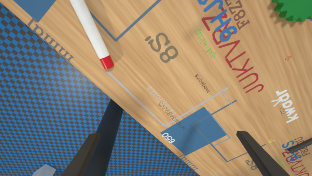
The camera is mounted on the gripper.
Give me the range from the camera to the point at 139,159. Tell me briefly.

128.1 centimetres.

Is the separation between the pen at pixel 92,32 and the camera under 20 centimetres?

yep

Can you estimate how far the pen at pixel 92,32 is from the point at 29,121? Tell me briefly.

Around 128.4 centimetres, point to point.

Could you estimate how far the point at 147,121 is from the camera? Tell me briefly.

About 19.1 centimetres from the camera.

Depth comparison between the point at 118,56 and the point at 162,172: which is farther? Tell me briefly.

The point at 162,172, by depth.

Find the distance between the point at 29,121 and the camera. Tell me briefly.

Roughly 105.7 centimetres.

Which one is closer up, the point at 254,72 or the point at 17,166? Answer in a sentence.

The point at 254,72 sits closer.

